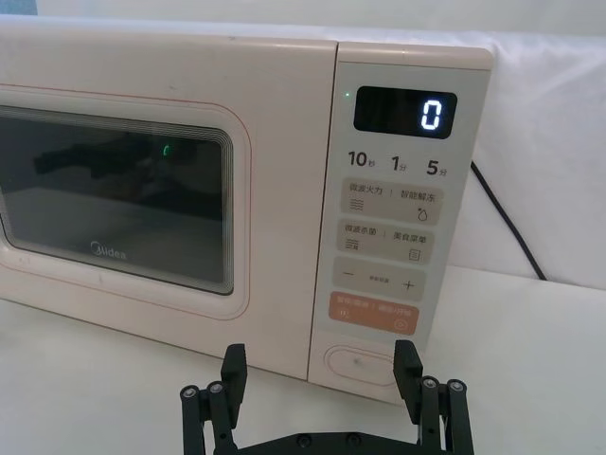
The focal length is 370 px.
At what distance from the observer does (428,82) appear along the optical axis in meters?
0.193

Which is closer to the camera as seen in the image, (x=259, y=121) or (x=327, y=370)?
(x=259, y=121)

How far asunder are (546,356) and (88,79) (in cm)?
45.3

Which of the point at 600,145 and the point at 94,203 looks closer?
the point at 94,203

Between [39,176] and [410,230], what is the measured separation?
291 millimetres

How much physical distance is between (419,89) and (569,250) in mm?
409

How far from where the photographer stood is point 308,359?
0.282m

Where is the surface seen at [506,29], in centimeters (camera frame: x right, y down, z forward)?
(23.6, -23.2, 42.8)

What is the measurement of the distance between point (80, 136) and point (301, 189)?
17.3 centimetres

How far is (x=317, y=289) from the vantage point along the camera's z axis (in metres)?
0.256

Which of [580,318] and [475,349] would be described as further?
[580,318]

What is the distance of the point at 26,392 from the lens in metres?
0.281

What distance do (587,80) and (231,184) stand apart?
0.410 meters

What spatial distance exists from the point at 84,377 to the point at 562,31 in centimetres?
58.8

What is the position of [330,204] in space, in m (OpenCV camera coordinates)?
(0.018, -0.016, 0.232)

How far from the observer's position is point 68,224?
12.26 inches

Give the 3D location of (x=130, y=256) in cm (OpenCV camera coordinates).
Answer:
(-14.1, 2.2, 30.4)

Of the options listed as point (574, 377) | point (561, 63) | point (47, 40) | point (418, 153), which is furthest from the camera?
point (561, 63)

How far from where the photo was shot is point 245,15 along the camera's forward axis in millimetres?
518

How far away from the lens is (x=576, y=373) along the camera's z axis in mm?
336

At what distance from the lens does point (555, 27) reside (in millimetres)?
414

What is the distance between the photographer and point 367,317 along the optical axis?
0.829ft

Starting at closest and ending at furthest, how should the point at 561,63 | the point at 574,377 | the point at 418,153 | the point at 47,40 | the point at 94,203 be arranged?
1. the point at 418,153
2. the point at 47,40
3. the point at 94,203
4. the point at 574,377
5. the point at 561,63
